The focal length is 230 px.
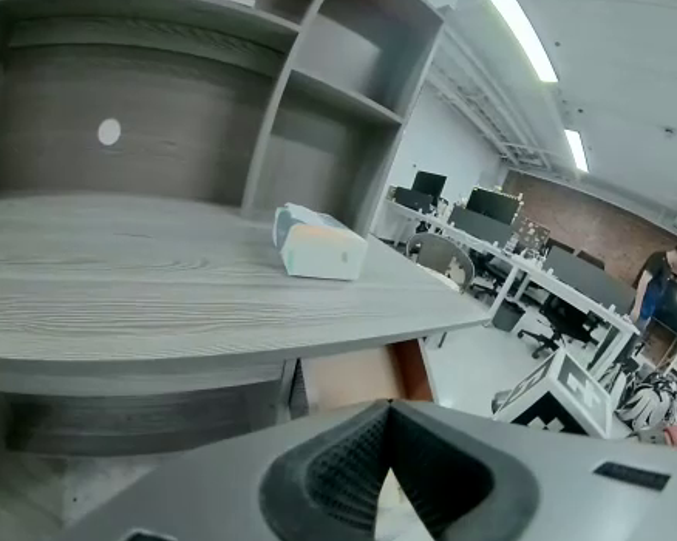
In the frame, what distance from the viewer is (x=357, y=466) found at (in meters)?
0.074

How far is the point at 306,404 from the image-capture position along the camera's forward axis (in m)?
0.212

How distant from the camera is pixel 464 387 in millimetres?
1185

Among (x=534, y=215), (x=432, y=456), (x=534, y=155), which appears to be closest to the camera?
(x=432, y=456)

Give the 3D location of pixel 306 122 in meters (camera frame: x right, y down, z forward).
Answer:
(-0.078, -0.323, 0.478)

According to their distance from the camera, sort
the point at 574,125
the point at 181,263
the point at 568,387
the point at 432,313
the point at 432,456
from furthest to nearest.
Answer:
1. the point at 574,125
2. the point at 432,313
3. the point at 181,263
4. the point at 568,387
5. the point at 432,456

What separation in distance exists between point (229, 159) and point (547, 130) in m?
4.338

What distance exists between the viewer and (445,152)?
360.7 centimetres

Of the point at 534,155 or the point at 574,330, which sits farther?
the point at 534,155

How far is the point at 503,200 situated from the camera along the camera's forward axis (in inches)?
77.28

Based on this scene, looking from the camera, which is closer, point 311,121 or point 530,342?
point 311,121

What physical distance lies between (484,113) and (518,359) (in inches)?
150.09

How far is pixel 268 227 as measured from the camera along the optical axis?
1.301 feet

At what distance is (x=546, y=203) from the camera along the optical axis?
3.548 m

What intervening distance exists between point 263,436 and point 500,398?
0.207 meters

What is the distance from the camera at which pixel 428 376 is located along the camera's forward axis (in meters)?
0.294

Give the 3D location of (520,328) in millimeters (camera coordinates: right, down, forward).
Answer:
(2127, 672, 2186)

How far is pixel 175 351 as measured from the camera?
124mm

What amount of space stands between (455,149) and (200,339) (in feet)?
15.333

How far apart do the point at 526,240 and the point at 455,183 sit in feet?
8.433

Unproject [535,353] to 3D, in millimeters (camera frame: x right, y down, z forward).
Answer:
(1868, 786, 1662)

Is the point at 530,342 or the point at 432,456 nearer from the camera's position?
the point at 432,456

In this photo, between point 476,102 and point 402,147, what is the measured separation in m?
1.400
